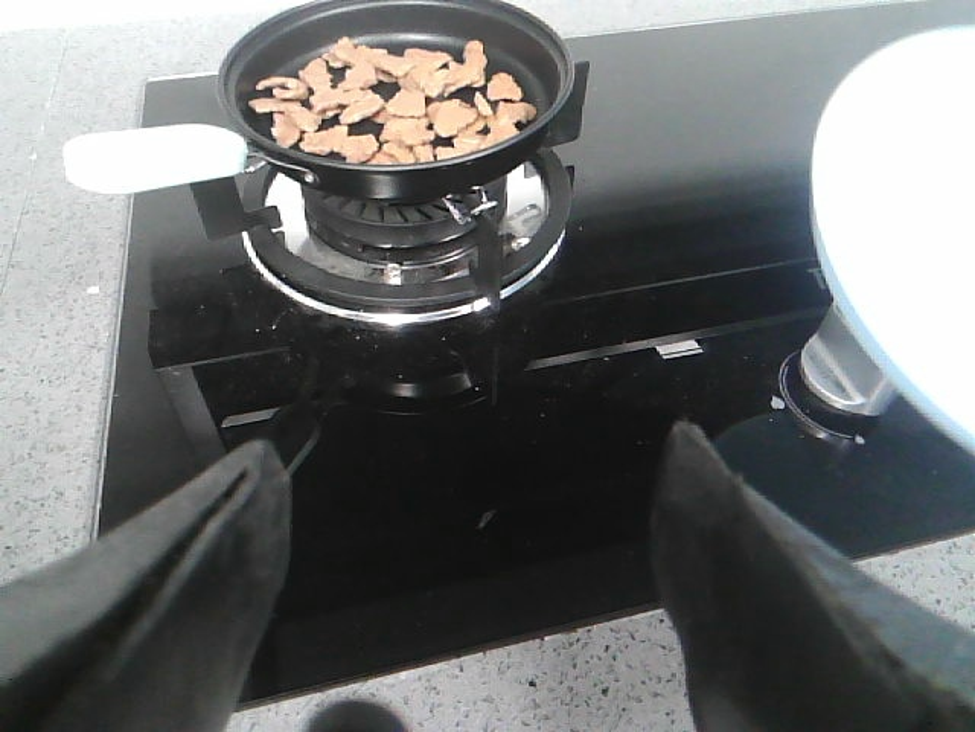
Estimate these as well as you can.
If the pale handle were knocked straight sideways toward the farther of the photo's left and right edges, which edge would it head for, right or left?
Right

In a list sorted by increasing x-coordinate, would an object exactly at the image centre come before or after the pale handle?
After

